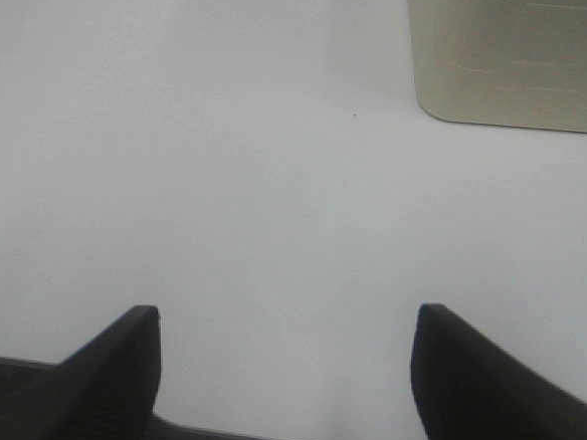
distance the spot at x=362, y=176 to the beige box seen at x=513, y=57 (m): 0.147
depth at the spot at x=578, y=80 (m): 0.408
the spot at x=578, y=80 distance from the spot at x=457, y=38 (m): 0.107
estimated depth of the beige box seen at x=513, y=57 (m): 0.395
